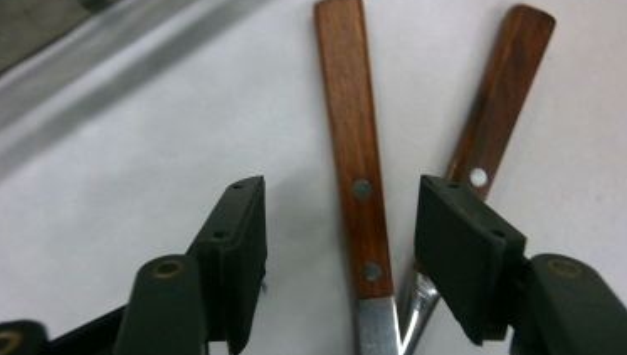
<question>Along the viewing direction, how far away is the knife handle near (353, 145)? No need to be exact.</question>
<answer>The distance between the lens and the knife handle near (353, 145) is 118 mm.</answer>
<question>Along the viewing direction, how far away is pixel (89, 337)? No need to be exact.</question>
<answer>The distance between the lens and pixel (89, 337) is 61 mm.</answer>
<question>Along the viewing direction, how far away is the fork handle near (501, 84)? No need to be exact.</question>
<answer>The distance between the lens and the fork handle near (501, 84) is 123 mm.</answer>
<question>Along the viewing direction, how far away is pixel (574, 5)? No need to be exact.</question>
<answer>The distance between the lens and pixel (574, 5) is 134 mm.</answer>
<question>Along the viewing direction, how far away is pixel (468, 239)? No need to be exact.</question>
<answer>The distance between the lens and pixel (468, 239) is 75 mm.</answer>
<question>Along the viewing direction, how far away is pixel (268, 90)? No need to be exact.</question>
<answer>The distance between the lens and pixel (268, 90) is 123 mm.</answer>
